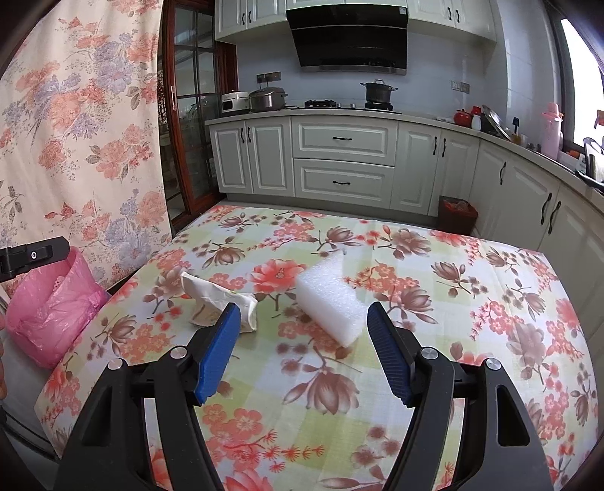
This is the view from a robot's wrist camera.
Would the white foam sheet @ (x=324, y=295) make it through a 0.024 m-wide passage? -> No
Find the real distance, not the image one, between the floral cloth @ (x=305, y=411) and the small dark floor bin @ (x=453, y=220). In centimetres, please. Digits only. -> 145.6
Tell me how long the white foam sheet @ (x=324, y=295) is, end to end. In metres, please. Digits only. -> 0.092
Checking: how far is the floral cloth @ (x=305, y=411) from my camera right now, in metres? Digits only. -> 0.171
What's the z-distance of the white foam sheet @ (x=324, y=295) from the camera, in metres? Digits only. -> 0.220
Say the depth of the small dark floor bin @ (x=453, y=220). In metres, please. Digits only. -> 1.234
